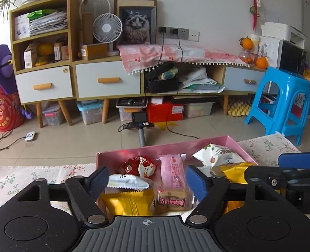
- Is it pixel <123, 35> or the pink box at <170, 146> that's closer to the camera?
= pink box at <170, 146>
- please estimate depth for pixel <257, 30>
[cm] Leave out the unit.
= 115.7
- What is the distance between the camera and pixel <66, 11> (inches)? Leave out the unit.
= 27.8
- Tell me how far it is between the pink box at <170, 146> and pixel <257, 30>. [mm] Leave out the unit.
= 1509
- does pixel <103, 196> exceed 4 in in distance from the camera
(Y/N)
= Y
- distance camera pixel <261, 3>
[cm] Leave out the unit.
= 104.6
